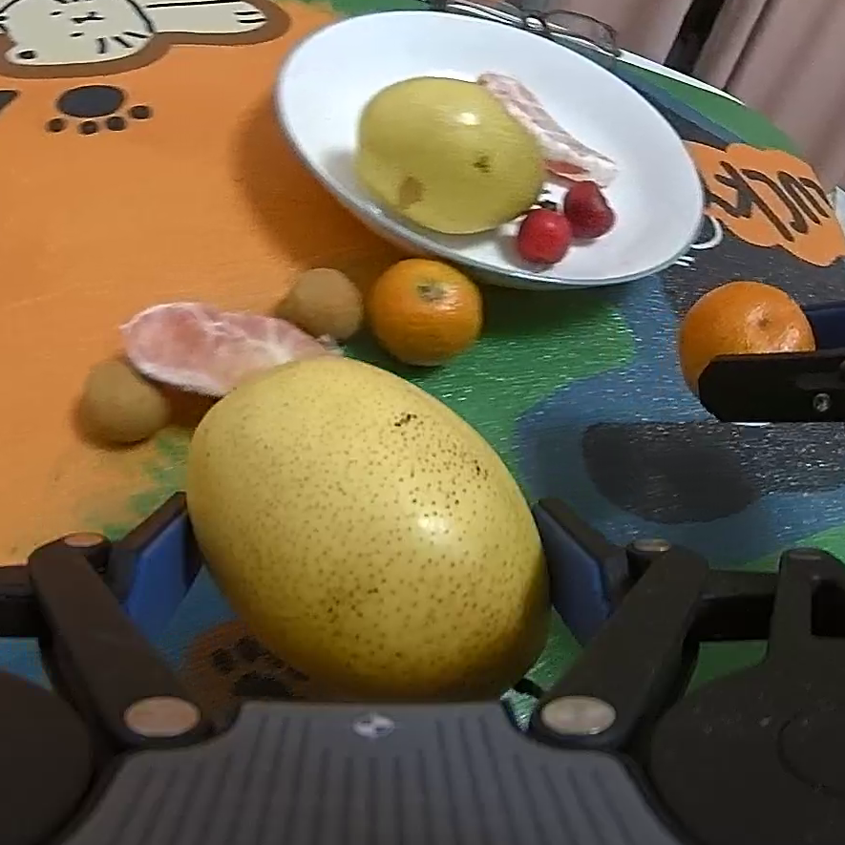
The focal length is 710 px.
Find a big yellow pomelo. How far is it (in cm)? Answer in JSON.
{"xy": [359, 523], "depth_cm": 11.1}
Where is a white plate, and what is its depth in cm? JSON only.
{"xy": [327, 79], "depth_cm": 32.6}
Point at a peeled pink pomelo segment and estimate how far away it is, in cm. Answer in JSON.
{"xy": [566, 158], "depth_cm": 33.2}
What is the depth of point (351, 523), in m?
0.111
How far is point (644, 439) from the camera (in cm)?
26.4
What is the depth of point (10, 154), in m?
0.301
